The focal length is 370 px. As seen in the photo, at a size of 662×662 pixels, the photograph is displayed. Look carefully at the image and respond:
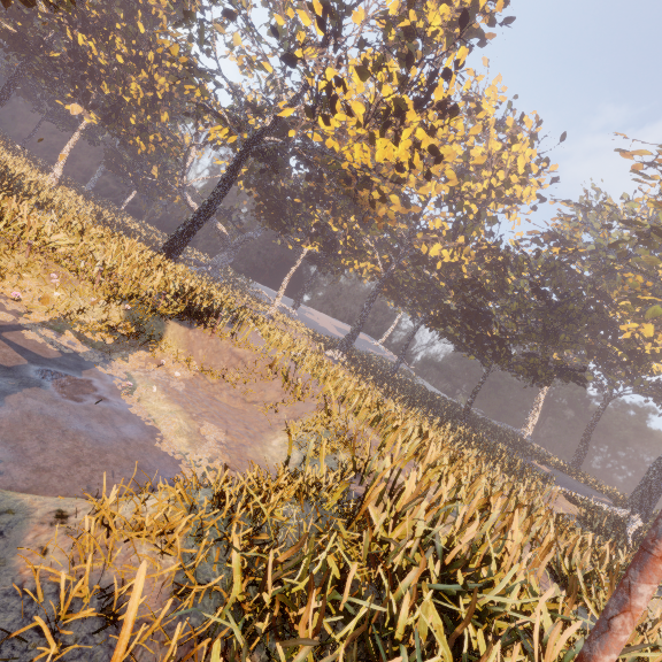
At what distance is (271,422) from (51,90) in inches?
2079

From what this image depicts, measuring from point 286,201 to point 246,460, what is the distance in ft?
131

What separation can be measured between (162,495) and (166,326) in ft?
28.4

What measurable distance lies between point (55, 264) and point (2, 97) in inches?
1629

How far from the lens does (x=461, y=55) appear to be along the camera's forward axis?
16.7 m

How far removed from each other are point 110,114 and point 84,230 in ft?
86.8

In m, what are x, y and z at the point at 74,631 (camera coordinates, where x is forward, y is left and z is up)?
(3.17, 2.17, -2.53)

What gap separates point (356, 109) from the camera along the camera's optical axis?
20638 mm

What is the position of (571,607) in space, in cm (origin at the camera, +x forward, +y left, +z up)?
(514, -332, -380)

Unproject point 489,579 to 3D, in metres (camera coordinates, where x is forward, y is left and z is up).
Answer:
(5.06, -2.14, -3.37)

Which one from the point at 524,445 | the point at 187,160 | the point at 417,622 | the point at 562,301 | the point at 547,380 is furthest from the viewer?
the point at 187,160

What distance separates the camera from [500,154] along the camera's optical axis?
42.3m

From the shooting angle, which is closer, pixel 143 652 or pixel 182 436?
pixel 143 652

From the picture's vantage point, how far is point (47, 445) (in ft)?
19.3

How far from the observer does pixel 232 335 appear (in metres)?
14.5

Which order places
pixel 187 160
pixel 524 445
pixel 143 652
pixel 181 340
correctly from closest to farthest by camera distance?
1. pixel 143 652
2. pixel 181 340
3. pixel 524 445
4. pixel 187 160

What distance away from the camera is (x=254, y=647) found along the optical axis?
352cm

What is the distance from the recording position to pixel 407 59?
53.5ft

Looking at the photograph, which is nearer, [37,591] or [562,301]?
[37,591]

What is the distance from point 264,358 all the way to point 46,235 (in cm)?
867

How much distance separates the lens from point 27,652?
2.97 m

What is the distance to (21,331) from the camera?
8.86 metres

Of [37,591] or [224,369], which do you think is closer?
[37,591]
